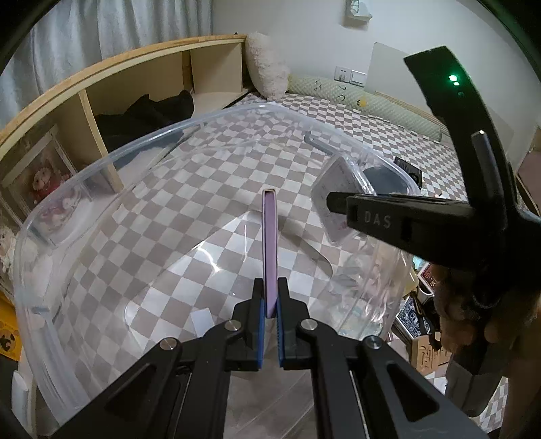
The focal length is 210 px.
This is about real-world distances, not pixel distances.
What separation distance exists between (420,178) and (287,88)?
724mm

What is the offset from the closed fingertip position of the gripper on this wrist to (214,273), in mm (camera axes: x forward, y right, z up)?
(182, -84, -32)

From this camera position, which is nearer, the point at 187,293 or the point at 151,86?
the point at 187,293

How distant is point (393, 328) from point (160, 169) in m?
0.413

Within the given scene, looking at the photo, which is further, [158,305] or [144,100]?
[144,100]

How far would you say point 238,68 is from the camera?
2.191 feet

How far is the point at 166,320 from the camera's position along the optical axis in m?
0.254

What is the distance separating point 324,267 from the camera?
0.337 m

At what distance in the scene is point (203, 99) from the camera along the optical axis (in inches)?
28.47

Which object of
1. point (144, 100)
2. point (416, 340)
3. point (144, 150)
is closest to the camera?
point (144, 150)

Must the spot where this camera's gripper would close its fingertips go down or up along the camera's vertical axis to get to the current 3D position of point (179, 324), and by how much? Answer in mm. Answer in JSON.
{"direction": "down", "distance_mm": 98}

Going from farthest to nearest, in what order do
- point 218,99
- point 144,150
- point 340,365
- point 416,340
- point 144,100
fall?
point 218,99
point 144,100
point 416,340
point 144,150
point 340,365

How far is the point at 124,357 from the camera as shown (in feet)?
0.675

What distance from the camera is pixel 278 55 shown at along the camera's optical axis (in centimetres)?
66.8

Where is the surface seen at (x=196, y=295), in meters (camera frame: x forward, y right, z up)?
(0.285, -0.107, -0.096)

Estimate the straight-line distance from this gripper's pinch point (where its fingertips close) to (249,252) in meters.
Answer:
0.216

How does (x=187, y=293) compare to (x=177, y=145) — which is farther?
(x=187, y=293)

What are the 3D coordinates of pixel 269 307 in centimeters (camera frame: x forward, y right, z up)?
(10.3, 0.1, -4.0)

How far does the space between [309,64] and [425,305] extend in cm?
115.9

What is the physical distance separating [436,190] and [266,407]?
0.735m

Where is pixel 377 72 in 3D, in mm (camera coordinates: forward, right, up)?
(734, 571, 826)

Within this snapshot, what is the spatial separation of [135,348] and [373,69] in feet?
4.437

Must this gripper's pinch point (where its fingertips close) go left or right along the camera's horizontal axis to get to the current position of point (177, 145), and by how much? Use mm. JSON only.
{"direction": "left", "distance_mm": 104}

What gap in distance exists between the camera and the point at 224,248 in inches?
13.50

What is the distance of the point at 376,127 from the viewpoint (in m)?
0.734

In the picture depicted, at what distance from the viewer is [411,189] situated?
197mm

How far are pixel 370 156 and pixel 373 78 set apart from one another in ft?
3.232
